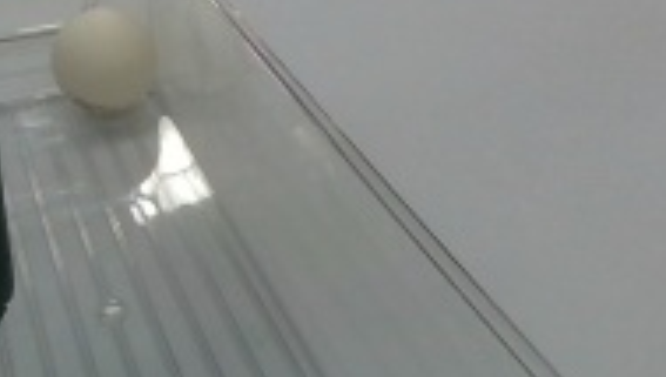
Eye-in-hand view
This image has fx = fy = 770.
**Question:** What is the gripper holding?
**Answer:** Nothing that can be seen

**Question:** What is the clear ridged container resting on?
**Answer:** A plain grey surface

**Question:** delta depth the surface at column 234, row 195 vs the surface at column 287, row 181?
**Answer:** 4.7 cm

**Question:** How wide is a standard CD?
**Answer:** About 12 cm

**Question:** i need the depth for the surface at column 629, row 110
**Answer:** 32.4 cm

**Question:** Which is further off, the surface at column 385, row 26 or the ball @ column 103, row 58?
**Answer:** the surface at column 385, row 26

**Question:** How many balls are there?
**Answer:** One

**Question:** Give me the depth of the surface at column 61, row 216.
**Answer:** 24.7 cm

